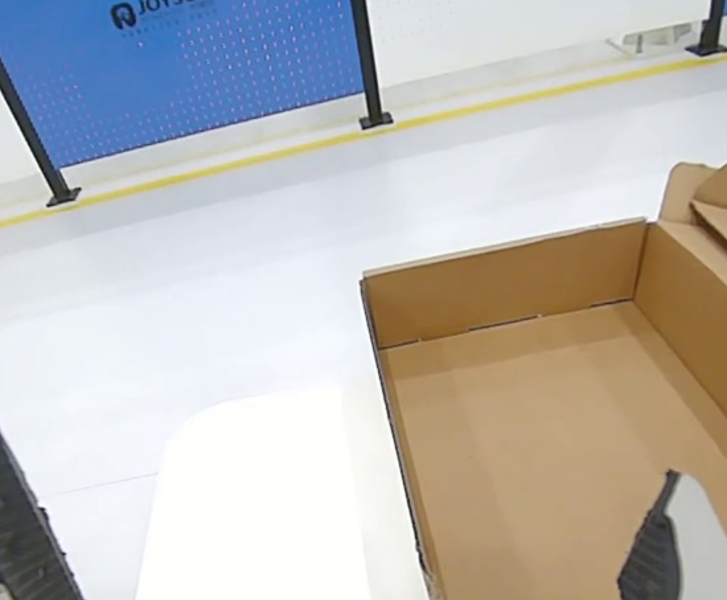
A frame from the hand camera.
Query: From the camera, how far is the spot at (672, 192)?
(A) 49.1cm
(B) 186.1cm
(C) 95.6cm
Result: (A) 49.1cm
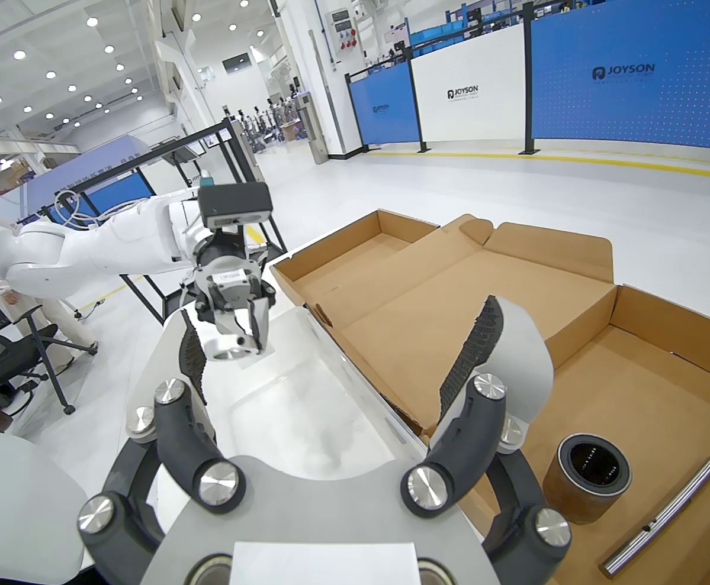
Query: From the camera, how far is the spot at (382, 162)?
(A) 108.0cm
(B) 752.5cm
(C) 394.0cm
(D) 206.3cm
Result: (C) 394.0cm
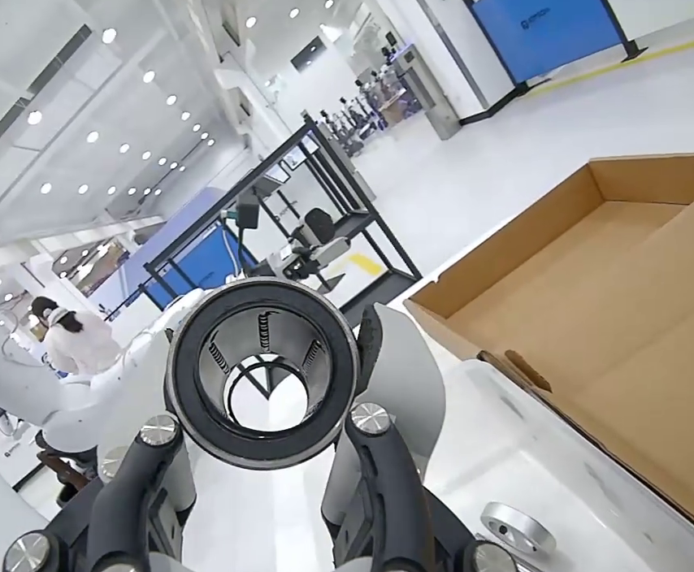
Query: From the camera, how far is the spot at (70, 180)?
(A) 502.0cm
(B) 901.2cm
Result: (A) 502.0cm
